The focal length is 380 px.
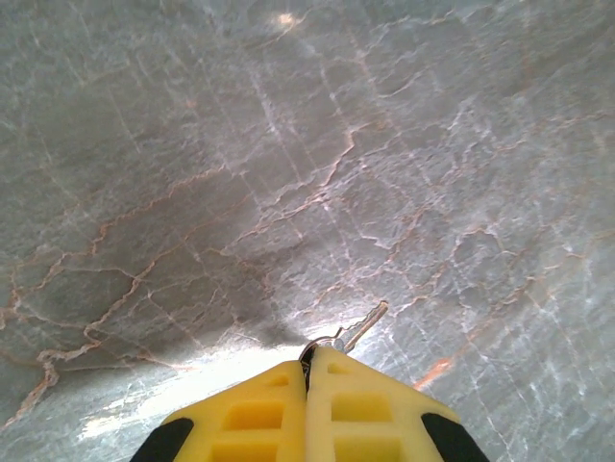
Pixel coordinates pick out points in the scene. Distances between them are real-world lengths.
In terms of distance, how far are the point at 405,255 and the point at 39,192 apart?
111mm

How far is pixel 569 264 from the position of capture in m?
0.167

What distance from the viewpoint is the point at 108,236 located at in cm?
9.9

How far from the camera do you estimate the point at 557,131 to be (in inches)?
6.03

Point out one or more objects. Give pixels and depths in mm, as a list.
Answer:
- key [358,332]: 131 mm

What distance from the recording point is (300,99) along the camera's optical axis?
11.3 centimetres

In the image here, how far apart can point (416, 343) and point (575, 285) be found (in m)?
0.088

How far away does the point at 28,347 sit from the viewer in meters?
0.096

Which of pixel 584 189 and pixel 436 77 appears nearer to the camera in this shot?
pixel 436 77

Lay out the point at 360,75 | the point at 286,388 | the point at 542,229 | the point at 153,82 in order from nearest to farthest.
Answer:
the point at 286,388 < the point at 153,82 < the point at 360,75 < the point at 542,229

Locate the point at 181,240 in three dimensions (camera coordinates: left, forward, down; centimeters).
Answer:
(3.4, 10.6, 0.2)

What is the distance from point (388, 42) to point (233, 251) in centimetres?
8.2

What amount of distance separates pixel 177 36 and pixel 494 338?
6.25 inches

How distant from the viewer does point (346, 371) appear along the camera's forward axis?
82mm

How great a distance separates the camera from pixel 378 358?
136mm

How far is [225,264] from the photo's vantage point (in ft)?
0.365

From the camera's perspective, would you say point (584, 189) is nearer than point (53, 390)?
No

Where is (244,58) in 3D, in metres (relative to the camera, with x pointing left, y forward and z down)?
(0.016, 0.105, -0.049)
